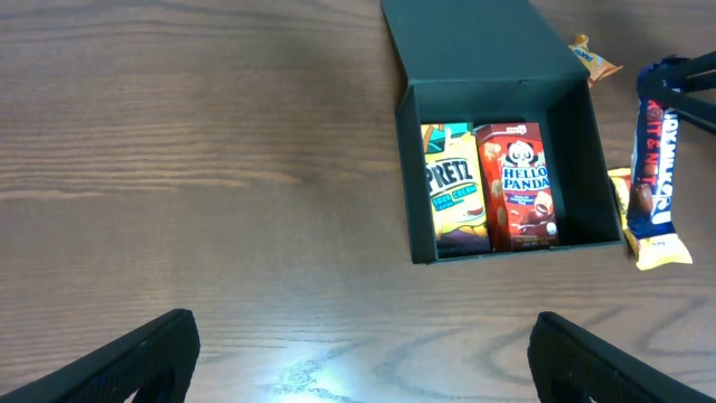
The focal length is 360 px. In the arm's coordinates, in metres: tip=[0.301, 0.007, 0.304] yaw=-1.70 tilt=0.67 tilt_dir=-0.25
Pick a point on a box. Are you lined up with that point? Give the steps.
Box: pixel (493, 68)
Where the gripper would land if lowered vertically: (331, 291)
Error right in the image ≈ 0.165 m
Error up in the image ≈ 0.234 m
Image right, in the arm's axes = (cos(yaw), sin(yaw)) = (cos(-1.70), sin(-1.70)) = (-0.129, -0.992)
Image up, in the arm's axes = (-sin(yaw), cos(yaw)) = (0.992, -0.129)
Move = error right × image right + error up × image up = 0.165 × (-0.129, -0.992) + 0.234 × (0.992, -0.129) = (0.211, -0.194) m
Goal = tip + move = (0.301, 0.007) + (0.211, -0.194) = (0.512, -0.187) m
Length of the move = √(0.211² + (-0.194)²) = 0.287 m
Lined up (within 0.02 m)? 0.287 ≥ 0.02, so no
